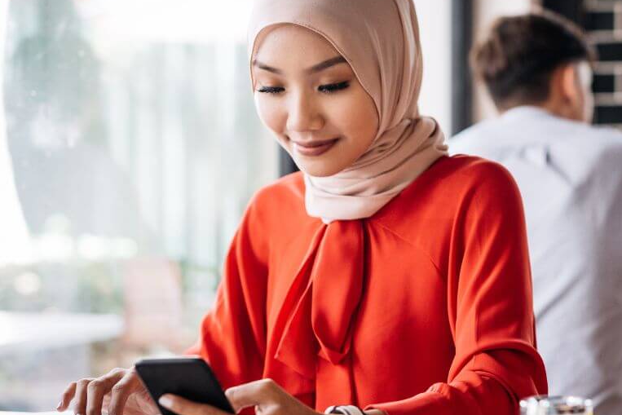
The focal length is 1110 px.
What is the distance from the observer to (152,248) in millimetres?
2400

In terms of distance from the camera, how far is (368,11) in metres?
1.34

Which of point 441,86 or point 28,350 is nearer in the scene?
point 28,350

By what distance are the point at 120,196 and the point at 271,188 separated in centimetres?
79

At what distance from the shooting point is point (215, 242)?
2.66 metres

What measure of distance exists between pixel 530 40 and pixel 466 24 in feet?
5.24

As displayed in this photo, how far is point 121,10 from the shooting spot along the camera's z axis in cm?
225

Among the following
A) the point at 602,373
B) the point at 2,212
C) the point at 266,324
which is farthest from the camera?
the point at 602,373

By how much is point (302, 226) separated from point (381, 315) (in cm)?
18

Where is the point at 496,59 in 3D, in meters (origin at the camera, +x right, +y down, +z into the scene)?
(0.43, -0.34, 2.53)

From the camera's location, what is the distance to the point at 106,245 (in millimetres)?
2196

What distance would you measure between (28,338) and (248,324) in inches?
23.5

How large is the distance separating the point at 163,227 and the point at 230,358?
101 cm

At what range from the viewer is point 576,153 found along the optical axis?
2268 millimetres

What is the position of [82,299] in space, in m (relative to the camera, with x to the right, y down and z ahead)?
(-0.43, 0.17, 2.12)

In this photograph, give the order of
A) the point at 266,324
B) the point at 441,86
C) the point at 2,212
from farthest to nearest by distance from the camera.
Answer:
the point at 441,86
the point at 2,212
the point at 266,324

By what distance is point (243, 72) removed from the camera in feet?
8.93

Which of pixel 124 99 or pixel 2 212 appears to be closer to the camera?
pixel 2 212

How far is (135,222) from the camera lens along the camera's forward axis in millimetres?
2318

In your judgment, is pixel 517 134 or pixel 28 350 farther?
pixel 517 134

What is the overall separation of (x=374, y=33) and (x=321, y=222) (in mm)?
252

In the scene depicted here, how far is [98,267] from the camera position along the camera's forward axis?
2178 millimetres

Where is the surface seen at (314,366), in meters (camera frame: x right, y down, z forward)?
(0.00, 0.20, 1.40)
